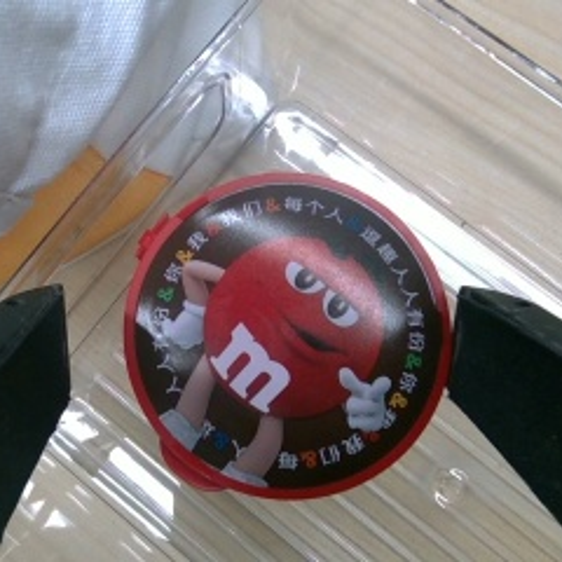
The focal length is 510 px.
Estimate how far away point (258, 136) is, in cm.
18.6
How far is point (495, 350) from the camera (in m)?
0.08
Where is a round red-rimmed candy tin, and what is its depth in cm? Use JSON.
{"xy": [286, 329], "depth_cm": 9.8}
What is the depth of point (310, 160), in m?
0.19
